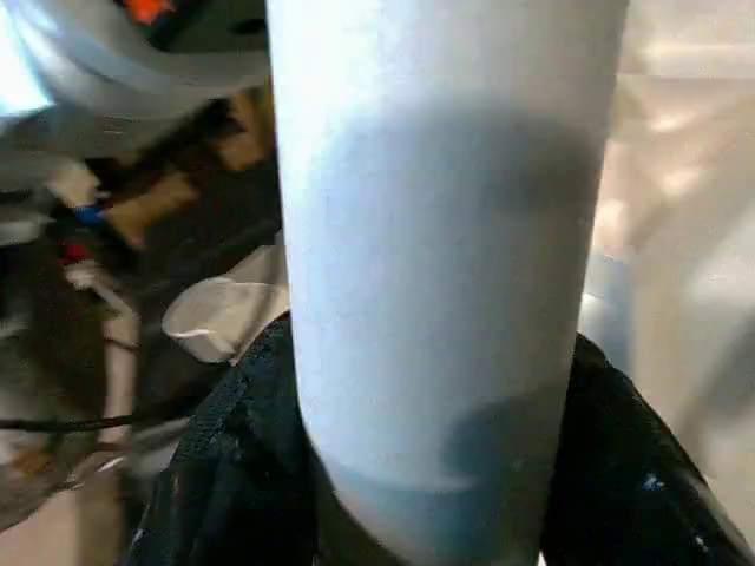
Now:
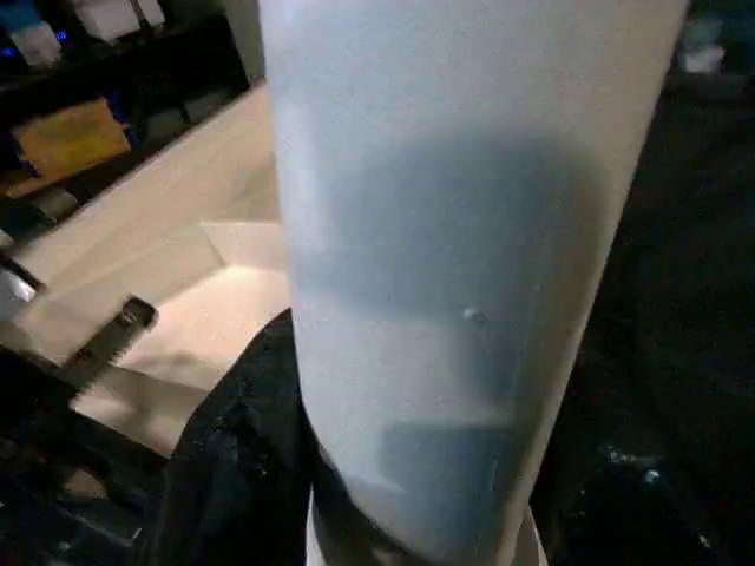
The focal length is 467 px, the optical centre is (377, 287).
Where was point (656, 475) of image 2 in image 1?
on the gripper
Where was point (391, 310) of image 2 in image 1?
out of view
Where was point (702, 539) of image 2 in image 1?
on the gripper
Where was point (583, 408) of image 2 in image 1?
on the gripper
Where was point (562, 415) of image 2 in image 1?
on the gripper
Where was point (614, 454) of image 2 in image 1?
on the gripper
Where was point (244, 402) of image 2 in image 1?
on the gripper
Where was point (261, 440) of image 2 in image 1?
on the gripper
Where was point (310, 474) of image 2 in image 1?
on the gripper
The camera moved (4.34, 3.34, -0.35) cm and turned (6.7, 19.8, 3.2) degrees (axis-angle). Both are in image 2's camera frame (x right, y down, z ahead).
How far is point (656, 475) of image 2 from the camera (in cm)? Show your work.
Same point in image 1: it moves with the camera, so can't triangulate
Depth: about 5.5 cm
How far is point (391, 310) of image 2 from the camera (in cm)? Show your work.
Same point in image 1: out of view, so can't triangulate
Depth: about 5.2 cm
